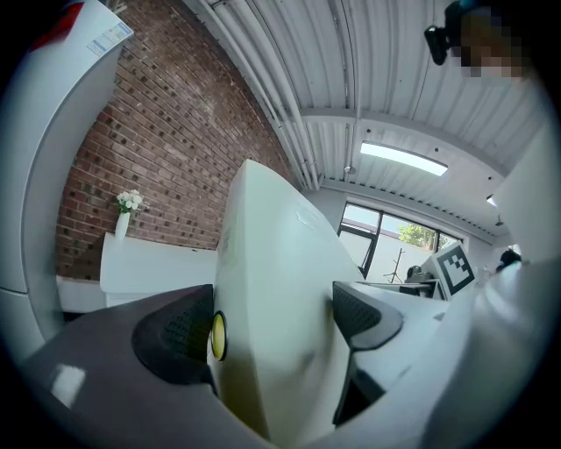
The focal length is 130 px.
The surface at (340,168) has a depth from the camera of eight feet.
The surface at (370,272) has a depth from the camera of eight feet.
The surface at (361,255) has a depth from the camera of nine feet.
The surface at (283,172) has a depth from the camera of seven feet.
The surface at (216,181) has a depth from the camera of four feet.
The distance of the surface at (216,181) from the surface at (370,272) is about eleven feet.
